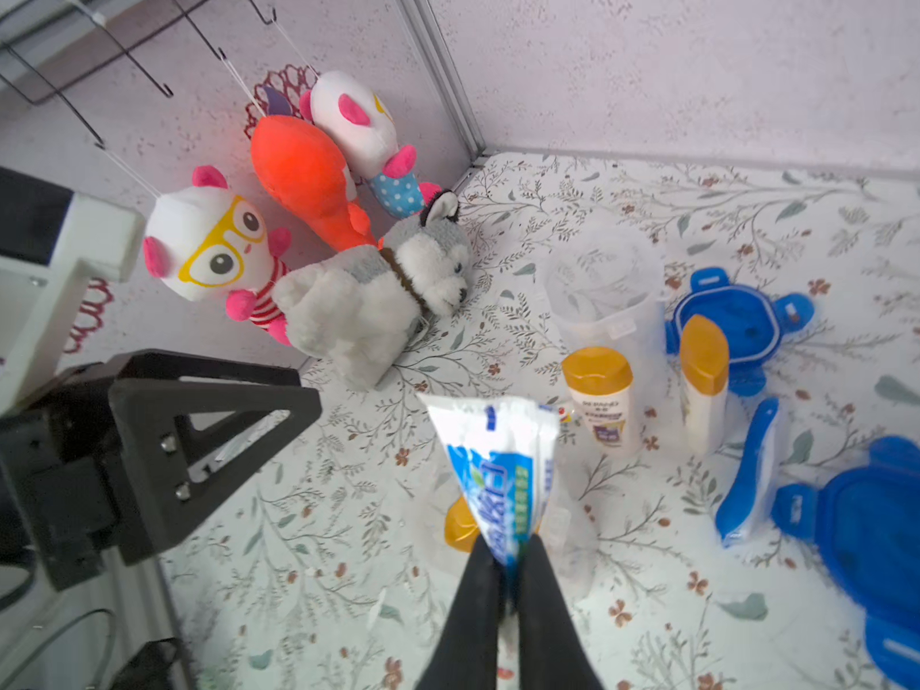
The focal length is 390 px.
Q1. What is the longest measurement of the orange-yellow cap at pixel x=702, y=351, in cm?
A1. 4.2

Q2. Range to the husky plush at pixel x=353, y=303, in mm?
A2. 414

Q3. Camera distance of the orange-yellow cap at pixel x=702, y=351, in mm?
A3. 218

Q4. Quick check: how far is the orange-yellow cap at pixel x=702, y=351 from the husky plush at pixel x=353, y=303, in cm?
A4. 34.1

